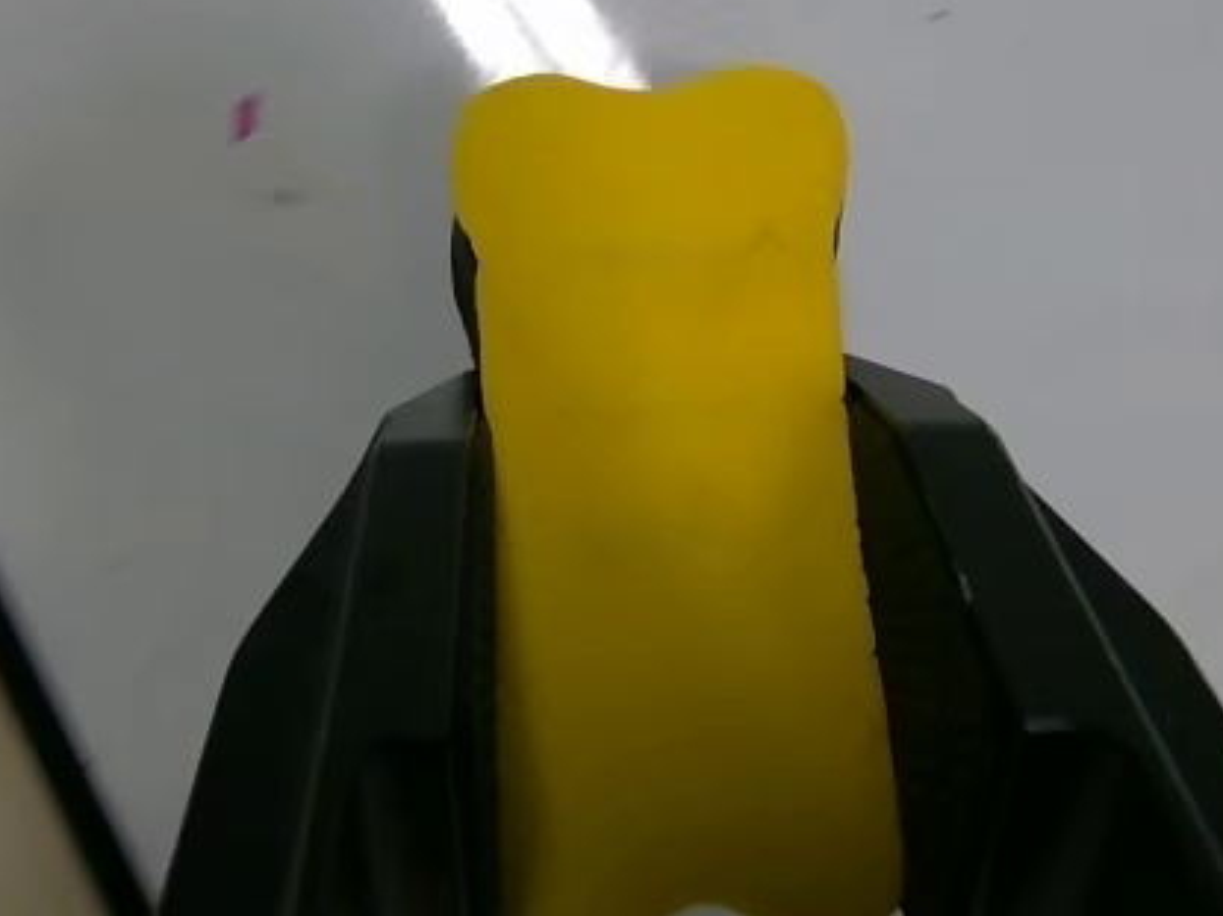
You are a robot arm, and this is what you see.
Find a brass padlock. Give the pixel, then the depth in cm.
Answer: This photo doesn't show any brass padlock.
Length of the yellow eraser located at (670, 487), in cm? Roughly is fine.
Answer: approximately 6 cm
